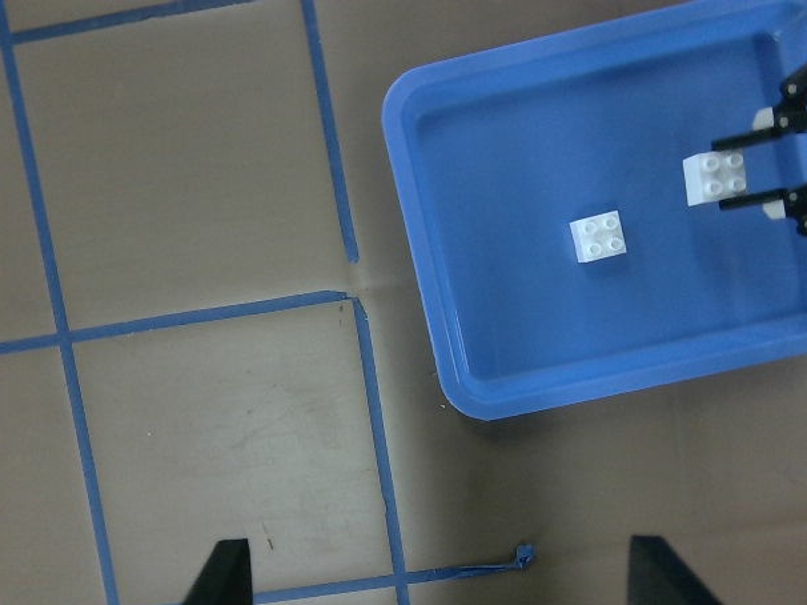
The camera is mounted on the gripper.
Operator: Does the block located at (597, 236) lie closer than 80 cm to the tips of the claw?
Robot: yes
